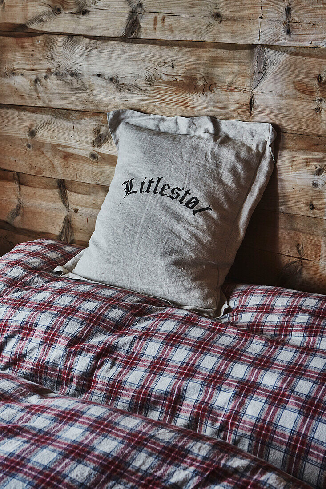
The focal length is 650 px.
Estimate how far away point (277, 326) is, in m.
1.771
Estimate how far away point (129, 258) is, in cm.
192.4
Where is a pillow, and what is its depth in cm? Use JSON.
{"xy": [176, 206], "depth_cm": 192.8}
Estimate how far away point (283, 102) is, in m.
1.989
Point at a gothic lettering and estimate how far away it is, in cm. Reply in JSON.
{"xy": [165, 193], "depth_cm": 194.9}
